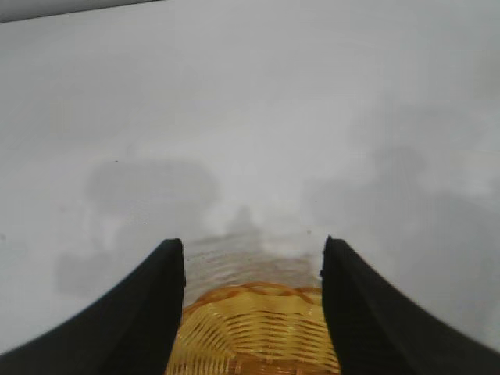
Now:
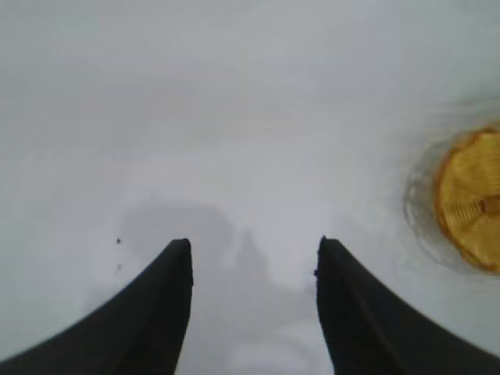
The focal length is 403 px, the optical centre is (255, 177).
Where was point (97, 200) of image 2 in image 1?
out of view
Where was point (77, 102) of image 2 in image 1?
out of view
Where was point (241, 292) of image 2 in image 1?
out of view
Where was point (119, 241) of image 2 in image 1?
out of view
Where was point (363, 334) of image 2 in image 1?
on the gripper
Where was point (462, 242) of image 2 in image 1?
out of view
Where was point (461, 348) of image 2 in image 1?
on the gripper
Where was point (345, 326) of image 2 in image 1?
on the gripper
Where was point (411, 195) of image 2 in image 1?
out of view
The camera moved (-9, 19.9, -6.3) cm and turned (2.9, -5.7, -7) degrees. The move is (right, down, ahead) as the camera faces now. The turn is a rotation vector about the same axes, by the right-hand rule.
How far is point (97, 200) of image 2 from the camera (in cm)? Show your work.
Same point in image 1: out of view, so can't triangulate
Depth by eye ≈ 32.1 cm
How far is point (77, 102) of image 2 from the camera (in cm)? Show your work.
Same point in image 1: out of view, so can't triangulate
Depth by eye ≈ 33.5 cm
